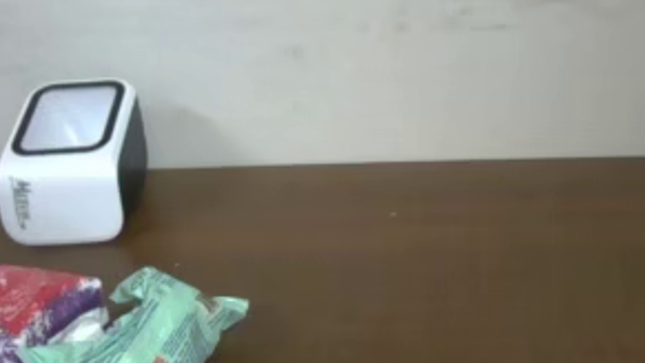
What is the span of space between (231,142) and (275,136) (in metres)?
0.041

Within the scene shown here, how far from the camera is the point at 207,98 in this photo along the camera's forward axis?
0.635 meters

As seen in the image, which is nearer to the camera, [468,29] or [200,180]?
[468,29]

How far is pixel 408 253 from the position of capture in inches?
19.40

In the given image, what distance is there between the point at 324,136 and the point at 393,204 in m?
0.109

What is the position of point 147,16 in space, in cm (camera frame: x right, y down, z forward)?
(-14.3, -13.5, 61.0)

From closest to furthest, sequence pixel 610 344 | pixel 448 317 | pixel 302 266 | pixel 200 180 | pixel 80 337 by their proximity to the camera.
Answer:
1. pixel 80 337
2. pixel 610 344
3. pixel 448 317
4. pixel 302 266
5. pixel 200 180

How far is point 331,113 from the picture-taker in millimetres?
629

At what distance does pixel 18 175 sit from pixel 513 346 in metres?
0.360

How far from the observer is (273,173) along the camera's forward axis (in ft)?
2.086

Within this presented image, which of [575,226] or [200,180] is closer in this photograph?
[575,226]

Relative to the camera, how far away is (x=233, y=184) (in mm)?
622

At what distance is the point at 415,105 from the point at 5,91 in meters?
0.360

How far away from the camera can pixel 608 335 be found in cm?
39.2

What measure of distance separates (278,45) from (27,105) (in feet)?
0.670

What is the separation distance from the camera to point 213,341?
0.385 meters

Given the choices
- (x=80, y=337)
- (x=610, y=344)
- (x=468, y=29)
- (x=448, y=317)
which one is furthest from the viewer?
(x=468, y=29)

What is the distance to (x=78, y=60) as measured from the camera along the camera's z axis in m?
0.633

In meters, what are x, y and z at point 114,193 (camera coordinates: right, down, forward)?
(-0.149, 0.010, 0.525)

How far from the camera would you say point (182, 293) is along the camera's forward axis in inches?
15.13

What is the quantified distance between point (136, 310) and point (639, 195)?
1.278 feet

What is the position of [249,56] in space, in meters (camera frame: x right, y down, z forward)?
(-0.060, -0.104, 0.614)

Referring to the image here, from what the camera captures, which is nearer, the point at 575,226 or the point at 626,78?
the point at 575,226
